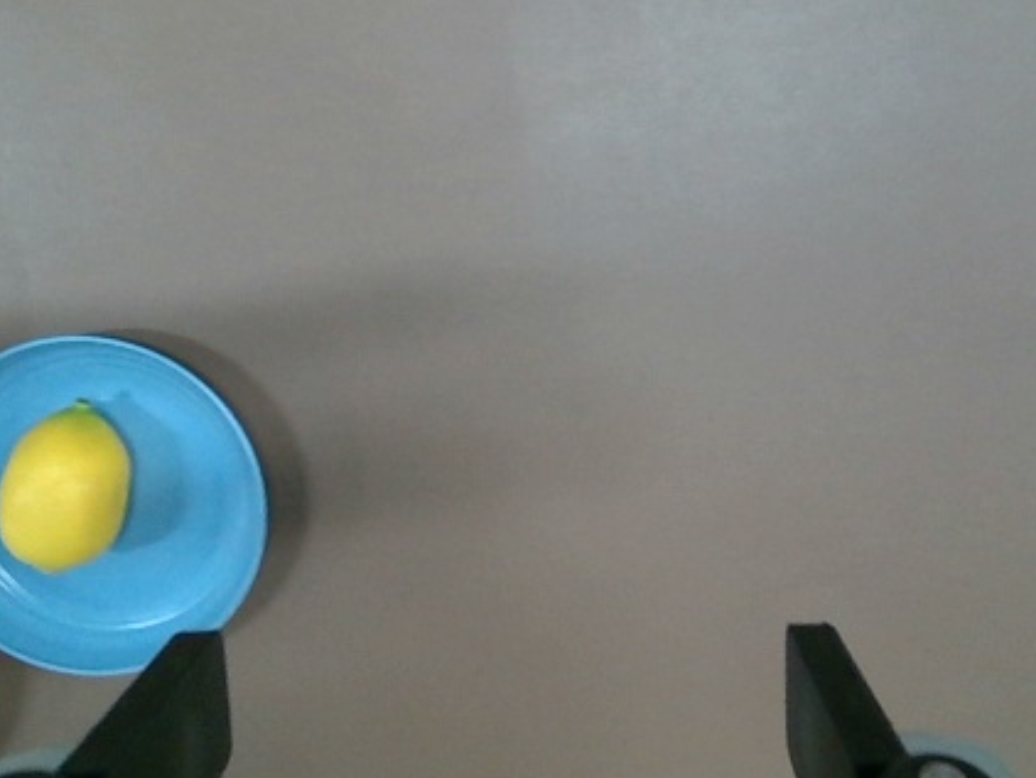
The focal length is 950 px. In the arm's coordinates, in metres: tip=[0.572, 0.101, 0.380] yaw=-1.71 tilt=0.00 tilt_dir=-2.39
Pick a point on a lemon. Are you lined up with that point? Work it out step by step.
Lemon: pixel (62, 499)
Where the gripper would land: (545, 319)
Gap right in the image ≈ -0.250 m
Gap up in the image ≈ -0.081 m
Image right, in the arm's axes = (cos(yaw), sin(yaw)) = (cos(-1.71), sin(-1.71)) = (-0.139, -0.990)
Image up, in the arm's axes = (-sin(yaw), cos(yaw)) = (0.990, -0.139)
Move = gap right × image right + gap up × image up = -0.250 × (-0.139, -0.990) + (-0.081) × (0.990, -0.139) = (-0.045, 0.259) m
Goal = tip + move = (0.572, 0.101) + (-0.045, 0.259) = (0.527, 0.360) m
Distance to move = √((-0.045)² + 0.259²) = 0.263 m
Lined up (within 0.02 m)? 0.263 ≥ 0.02, so no
